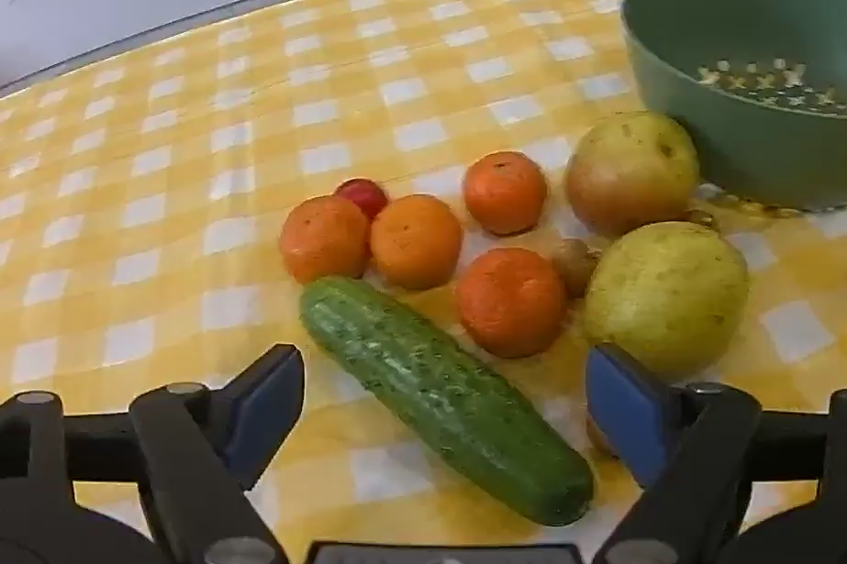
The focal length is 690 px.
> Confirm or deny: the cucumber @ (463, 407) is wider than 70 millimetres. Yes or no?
No
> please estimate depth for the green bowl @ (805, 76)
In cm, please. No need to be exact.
Its depth is about 41 centimetres.
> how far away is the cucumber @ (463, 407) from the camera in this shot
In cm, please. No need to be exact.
Close to 24 centimetres.
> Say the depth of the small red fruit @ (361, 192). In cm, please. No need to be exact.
It's 36 centimetres away.
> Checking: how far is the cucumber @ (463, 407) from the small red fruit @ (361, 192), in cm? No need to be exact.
They're about 15 centimetres apart.
